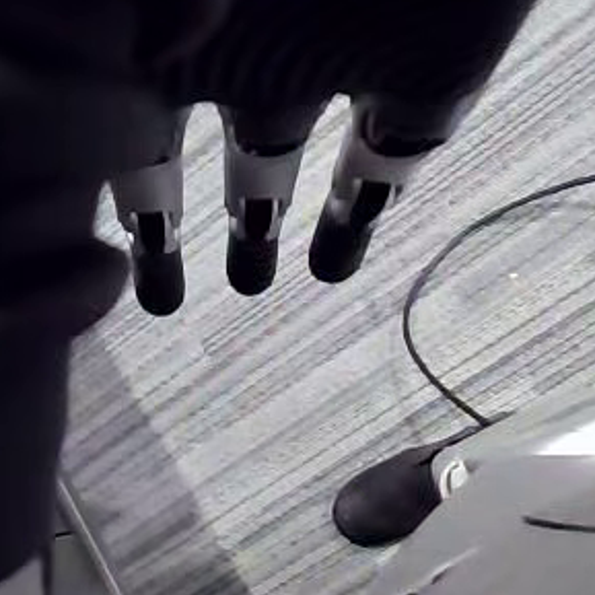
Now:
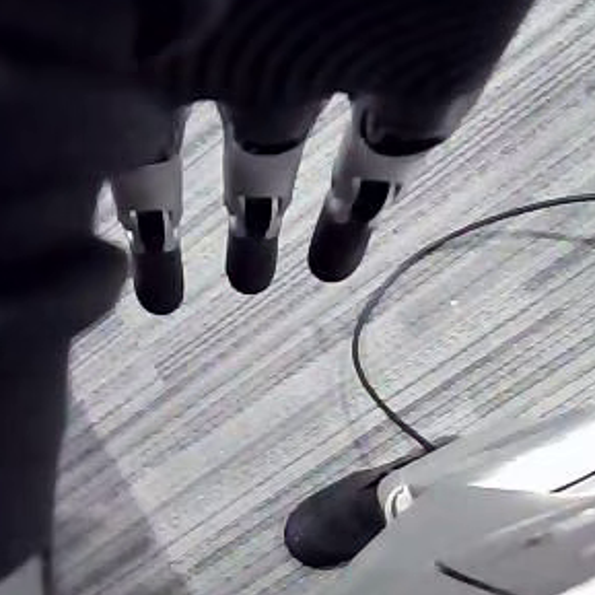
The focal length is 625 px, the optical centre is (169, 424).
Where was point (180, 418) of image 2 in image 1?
[226, 395]
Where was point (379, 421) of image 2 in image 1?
[432, 397]
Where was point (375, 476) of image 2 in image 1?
[429, 453]
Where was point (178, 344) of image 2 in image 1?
[224, 320]
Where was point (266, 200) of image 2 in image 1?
on the gripper
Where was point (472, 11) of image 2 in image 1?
on the gripper
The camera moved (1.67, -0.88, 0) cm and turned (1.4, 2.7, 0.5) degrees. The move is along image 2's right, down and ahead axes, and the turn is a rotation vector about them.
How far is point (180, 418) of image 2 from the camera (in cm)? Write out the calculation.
Same point in image 1: (226, 395)
Lens distortion: small
Corrected for the turn = (226, 395) rotated by (-1.4, -2.7, -0.5) degrees = (196, 410)
Disparity in x = 196 - 180 = 16 px
Pixels from centre = 196 - 169 = 27 px
Depth = (focal length · move right - pixels from centre · move ahead) / disparity = (625 · 1.67 - 27 · 0) / 16 = (1043.75 - 0) / 16 = 1043.75 / 16 = 65.2 cm
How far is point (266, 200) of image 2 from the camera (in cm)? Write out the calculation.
Same point in image 1: it moves with the camera, so can't triangulate
Depth ≈ 15.7 cm
